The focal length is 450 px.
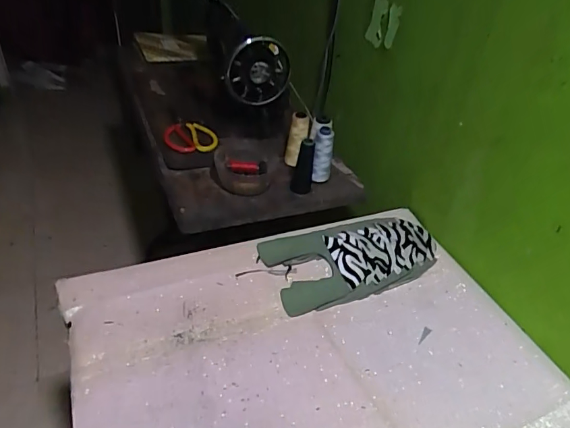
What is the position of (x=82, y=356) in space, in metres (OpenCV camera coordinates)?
(-0.258, 0.182, 0.580)

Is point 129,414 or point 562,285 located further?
point 562,285

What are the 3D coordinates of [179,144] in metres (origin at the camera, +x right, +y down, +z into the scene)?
(-0.218, -0.143, 0.949)

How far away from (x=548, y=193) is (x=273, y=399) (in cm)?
46.5

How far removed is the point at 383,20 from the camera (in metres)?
0.866

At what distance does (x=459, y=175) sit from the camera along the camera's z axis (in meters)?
0.786

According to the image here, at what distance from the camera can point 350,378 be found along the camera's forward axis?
586mm

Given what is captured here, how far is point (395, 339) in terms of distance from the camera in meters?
0.634

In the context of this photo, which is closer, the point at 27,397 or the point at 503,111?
the point at 503,111

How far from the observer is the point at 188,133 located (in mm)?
981

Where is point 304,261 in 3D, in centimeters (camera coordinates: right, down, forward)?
(3.2, 7.8, 73.3)

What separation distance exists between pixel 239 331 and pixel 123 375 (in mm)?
156

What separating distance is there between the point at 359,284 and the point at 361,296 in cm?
2.0

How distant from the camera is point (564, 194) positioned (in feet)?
1.921

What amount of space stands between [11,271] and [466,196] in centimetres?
157.3

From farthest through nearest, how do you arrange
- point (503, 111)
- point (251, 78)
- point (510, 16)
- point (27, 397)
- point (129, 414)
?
point (27, 397), point (251, 78), point (503, 111), point (510, 16), point (129, 414)

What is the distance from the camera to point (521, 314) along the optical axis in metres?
0.684

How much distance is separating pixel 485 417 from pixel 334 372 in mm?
196

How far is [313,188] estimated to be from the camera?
35.67 inches

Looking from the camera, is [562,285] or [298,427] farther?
[562,285]

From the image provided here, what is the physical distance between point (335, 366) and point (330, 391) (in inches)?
1.54

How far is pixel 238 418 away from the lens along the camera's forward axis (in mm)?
530

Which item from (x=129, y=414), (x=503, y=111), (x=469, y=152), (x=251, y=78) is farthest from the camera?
(x=251, y=78)
